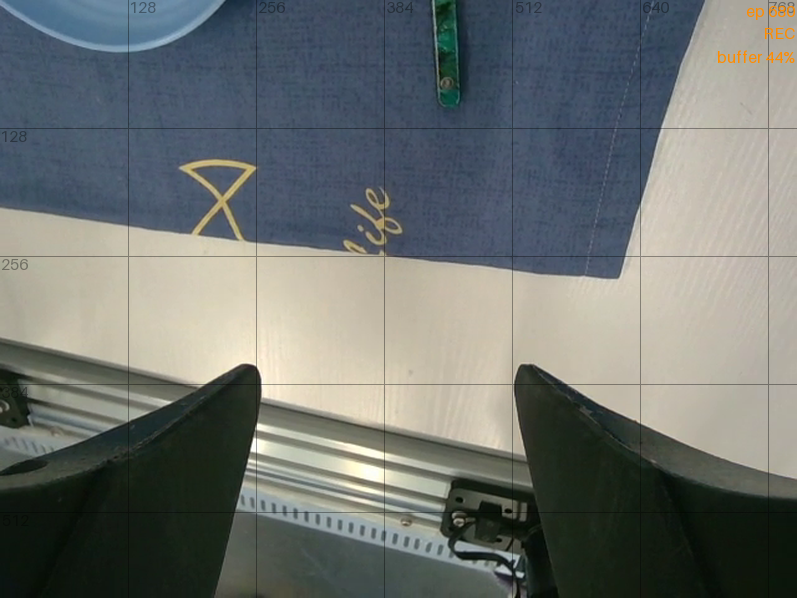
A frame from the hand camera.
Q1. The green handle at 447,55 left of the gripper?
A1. Nope.

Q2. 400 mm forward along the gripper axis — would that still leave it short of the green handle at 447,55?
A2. Nope.

